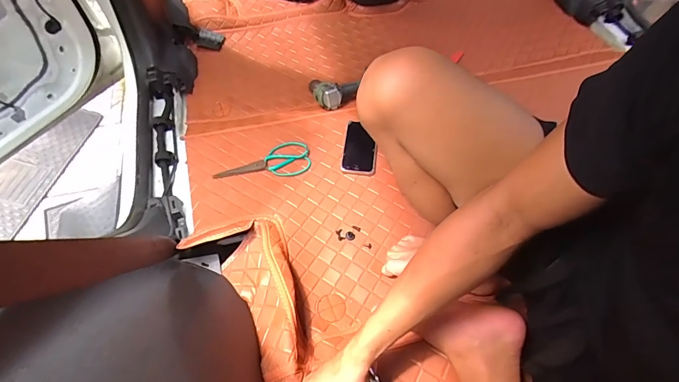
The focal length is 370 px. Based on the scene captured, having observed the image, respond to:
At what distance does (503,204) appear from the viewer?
398 millimetres

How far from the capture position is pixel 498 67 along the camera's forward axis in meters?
1.260

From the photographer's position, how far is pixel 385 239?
0.773 metres

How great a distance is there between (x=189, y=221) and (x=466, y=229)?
0.635m

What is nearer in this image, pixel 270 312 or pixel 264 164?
pixel 270 312

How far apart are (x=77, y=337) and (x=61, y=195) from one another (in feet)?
3.886

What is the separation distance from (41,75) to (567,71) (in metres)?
1.301

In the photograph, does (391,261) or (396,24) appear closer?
(391,261)

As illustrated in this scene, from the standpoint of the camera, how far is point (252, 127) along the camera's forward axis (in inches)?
36.42

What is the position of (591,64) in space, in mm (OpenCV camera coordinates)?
(671, -337, 991)

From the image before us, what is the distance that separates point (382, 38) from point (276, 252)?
0.845 m

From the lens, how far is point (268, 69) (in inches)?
44.05

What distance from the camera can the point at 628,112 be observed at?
11.82 inches

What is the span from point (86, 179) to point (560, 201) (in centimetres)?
151.9

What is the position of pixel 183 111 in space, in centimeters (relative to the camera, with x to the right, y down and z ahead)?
(-43.0, -22.0, 102.9)

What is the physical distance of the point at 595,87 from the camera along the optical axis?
0.318 m

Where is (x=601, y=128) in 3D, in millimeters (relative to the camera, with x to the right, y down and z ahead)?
(222, -53, 315)

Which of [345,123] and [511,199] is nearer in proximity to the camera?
[511,199]

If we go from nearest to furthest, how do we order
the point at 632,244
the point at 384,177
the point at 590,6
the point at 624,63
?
1. the point at 624,63
2. the point at 632,244
3. the point at 384,177
4. the point at 590,6

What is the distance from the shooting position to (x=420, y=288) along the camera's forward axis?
0.458 metres

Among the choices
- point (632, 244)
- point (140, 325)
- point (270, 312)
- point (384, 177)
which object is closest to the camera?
point (632, 244)

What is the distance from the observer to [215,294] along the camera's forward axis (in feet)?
2.075

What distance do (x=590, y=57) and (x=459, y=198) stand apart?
0.828 m
